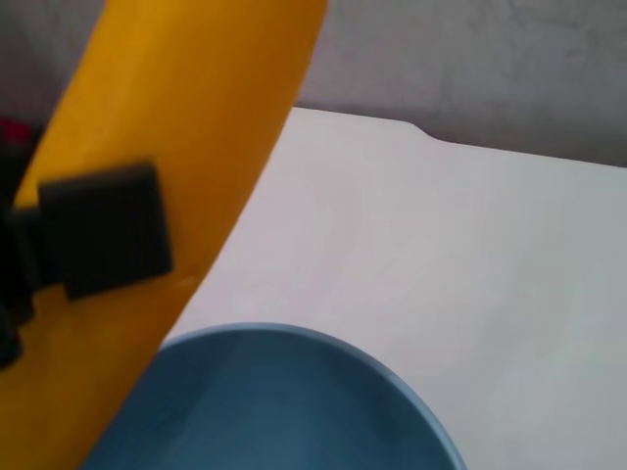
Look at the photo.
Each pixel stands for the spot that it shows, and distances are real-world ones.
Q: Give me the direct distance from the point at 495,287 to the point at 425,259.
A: 0.056 m
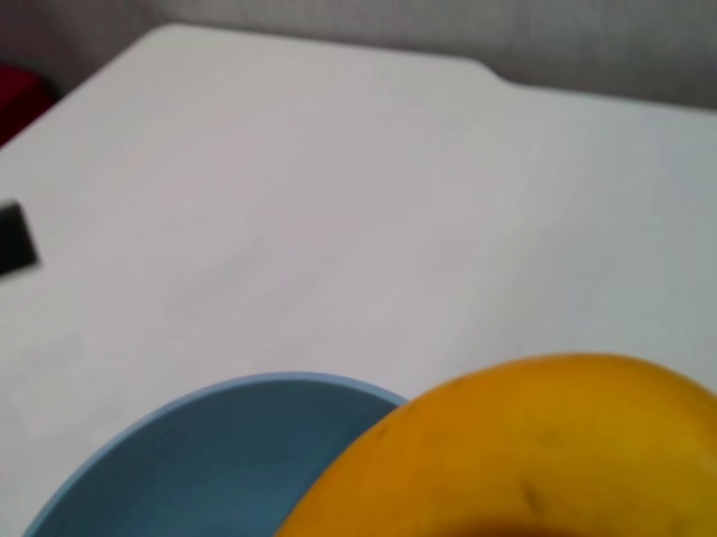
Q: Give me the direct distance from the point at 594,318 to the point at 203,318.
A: 0.233 m
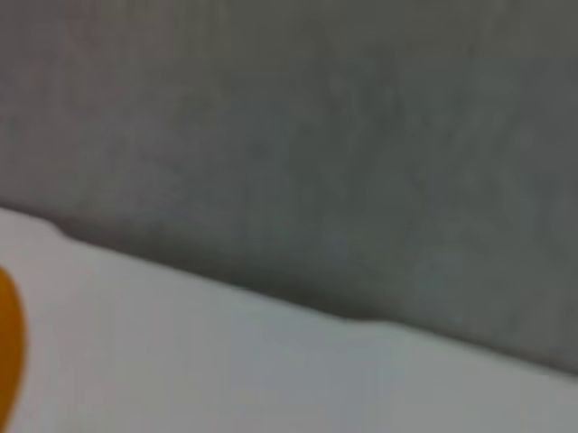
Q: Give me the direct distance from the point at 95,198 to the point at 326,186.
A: 0.269 m
